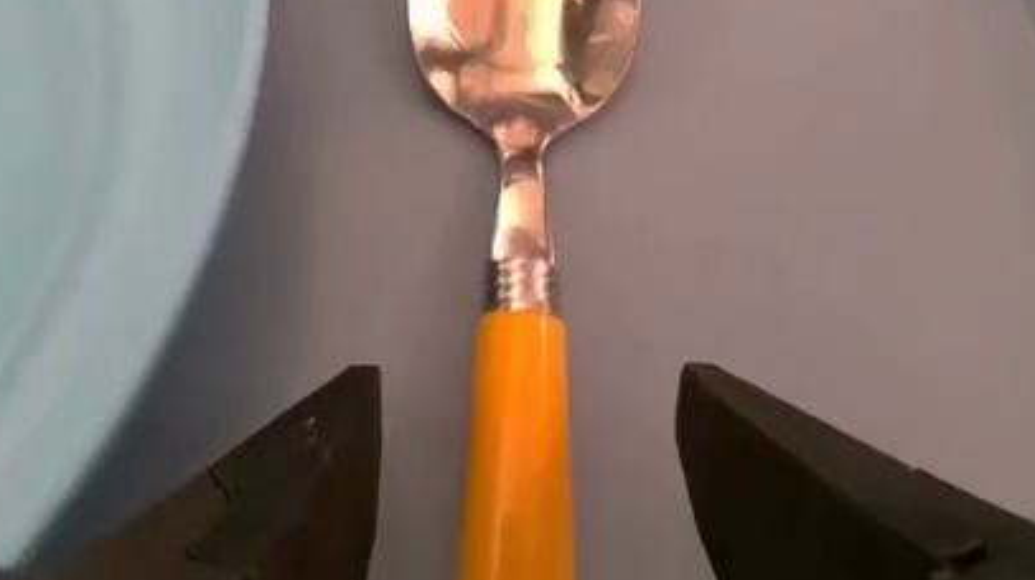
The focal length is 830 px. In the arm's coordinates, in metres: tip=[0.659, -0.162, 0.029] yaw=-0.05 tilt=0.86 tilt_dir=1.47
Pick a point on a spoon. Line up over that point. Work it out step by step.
Spoon: pixel (520, 189)
Going straight down, the gripper lands at: (528, 430)
Offset right in the image ~ 0.001 m
Offset up in the image ~ 0.042 m
Image right, in the arm's axes = (cos(yaw), sin(yaw)) = (cos(-0.05), sin(-0.05)) = (0.999, -0.050)
Image up, in the arm's axes = (-sin(yaw), cos(yaw)) = (0.050, 0.999)
Move = offset right * image right + offset up * image up = 0.001 * (0.999, -0.050) + 0.042 * (0.050, 0.999) = (0.003, 0.042) m
New position = tip + move = (0.659, -0.162) + (0.003, 0.042) = (0.662, -0.120) m
Distance to move = sqrt(0.003**2 + 0.042**2) = 0.042 m
Lined up already (within 0.02 m)? 0.042 >= 0.02, so no
